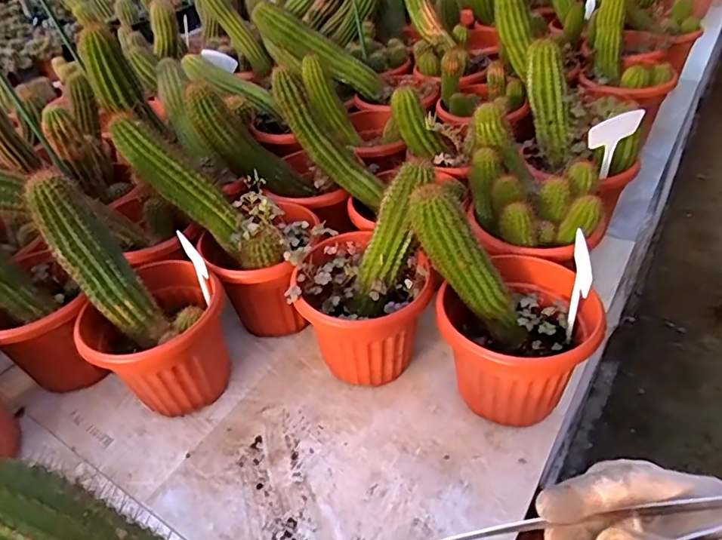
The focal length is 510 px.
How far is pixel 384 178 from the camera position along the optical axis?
2.814 ft

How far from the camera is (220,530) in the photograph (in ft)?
1.989

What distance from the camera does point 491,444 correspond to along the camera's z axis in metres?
0.653

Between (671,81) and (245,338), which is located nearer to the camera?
(245,338)

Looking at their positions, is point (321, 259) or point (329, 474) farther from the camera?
point (321, 259)

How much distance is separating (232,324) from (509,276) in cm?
44.5

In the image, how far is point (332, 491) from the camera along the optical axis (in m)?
0.628

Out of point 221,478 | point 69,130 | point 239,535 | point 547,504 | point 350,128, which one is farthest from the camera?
point 350,128

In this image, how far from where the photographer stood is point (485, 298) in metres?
0.629

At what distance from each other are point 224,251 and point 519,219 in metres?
0.433

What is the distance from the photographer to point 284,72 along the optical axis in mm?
732

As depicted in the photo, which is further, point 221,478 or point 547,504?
point 221,478

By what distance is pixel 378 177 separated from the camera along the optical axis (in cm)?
83.0

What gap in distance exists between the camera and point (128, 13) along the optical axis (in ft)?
7.182

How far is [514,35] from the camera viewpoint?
3.109 ft

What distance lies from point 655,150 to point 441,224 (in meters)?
0.808

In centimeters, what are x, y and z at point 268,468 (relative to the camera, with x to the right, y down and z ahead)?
(-11.9, 25.7, 66.4)

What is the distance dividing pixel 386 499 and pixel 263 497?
151mm

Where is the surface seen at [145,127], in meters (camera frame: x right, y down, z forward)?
(-0.318, -0.210, 0.758)

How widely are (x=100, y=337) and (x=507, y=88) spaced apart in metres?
0.932

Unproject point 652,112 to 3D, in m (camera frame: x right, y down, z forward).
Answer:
(0.627, -0.339, 1.107)

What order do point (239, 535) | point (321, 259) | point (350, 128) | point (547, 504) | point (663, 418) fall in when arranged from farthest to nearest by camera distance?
point (663, 418) > point (350, 128) > point (321, 259) > point (239, 535) > point (547, 504)

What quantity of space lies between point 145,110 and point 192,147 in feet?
0.372
